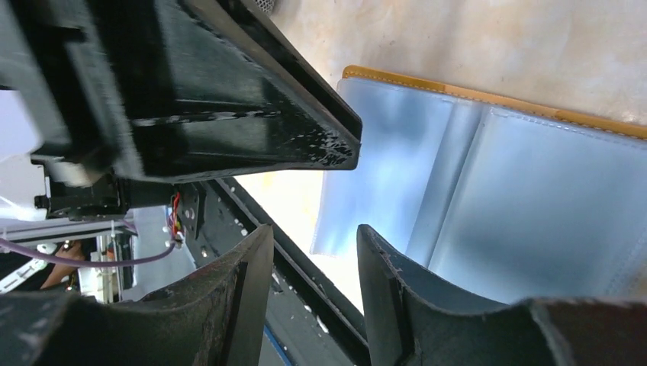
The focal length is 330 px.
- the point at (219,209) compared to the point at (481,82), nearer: The point at (481,82).
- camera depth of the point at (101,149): 10.8 cm.
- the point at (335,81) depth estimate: 20.2 cm.
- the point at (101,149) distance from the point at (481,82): 14.4 cm.
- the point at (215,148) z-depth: 12.6 cm.
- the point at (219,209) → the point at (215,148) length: 25.0 cm.
